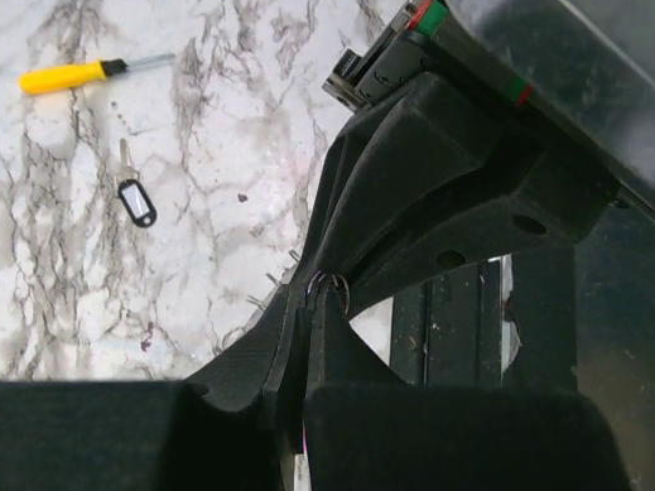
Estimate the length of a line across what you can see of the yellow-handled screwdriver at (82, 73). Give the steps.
Real size ≈ 14.3 cm
Edges: (21, 85), (173, 56)
Size in the image = sqrt((173 - 21)^2 + (85 - 56)^2) = 155 px
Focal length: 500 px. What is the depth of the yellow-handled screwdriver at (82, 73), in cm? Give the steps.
Depth = focal length * real size / size in the image = 500 * 14.3 / 155 = 46.1 cm
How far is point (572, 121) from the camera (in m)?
0.098
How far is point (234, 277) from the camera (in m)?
0.432
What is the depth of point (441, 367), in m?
0.415
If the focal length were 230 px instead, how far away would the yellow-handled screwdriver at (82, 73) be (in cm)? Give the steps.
Depth = focal length * real size / size in the image = 230 * 14.3 / 155 = 21.2 cm
